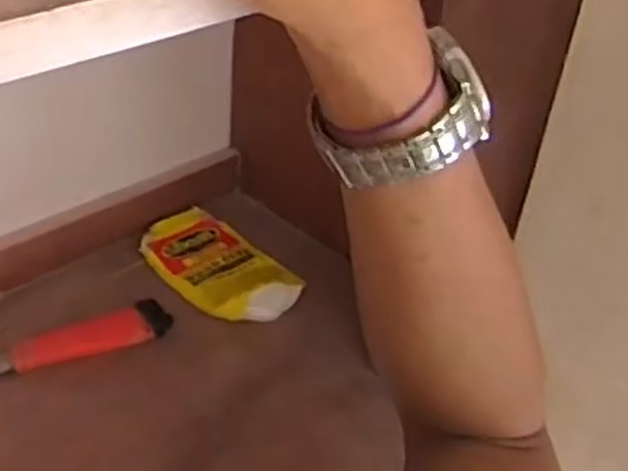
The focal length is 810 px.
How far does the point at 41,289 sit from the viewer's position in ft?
2.343

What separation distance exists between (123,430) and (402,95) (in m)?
0.427

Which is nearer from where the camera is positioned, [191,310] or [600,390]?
[600,390]

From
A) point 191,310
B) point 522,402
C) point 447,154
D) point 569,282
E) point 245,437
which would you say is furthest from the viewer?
point 191,310

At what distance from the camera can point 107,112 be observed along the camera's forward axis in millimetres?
753

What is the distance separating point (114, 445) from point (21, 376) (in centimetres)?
10.8

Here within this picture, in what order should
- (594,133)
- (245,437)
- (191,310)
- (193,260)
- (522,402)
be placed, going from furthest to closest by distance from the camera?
(193,260) > (191,310) > (245,437) > (594,133) > (522,402)

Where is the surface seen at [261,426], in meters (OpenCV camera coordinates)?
(-0.040, 0.146, 0.620)

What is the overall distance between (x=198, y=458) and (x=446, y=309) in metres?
0.325

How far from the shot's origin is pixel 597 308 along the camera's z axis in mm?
488

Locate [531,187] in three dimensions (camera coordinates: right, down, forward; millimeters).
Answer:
(126, -28, 474)

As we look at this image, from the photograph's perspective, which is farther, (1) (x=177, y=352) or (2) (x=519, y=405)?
(1) (x=177, y=352)

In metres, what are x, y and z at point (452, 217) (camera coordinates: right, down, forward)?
(0.051, -0.007, 0.297)

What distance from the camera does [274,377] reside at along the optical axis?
2.156 feet

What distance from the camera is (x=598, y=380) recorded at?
1.665 ft

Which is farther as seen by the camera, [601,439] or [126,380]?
[126,380]

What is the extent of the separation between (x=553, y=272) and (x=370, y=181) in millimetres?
249

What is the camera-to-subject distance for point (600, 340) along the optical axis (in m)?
0.495

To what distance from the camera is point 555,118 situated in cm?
44.5

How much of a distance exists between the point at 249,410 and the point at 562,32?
364mm

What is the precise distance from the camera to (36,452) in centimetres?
57.7

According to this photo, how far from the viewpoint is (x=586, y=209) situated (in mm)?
462

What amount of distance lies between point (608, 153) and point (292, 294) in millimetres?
352
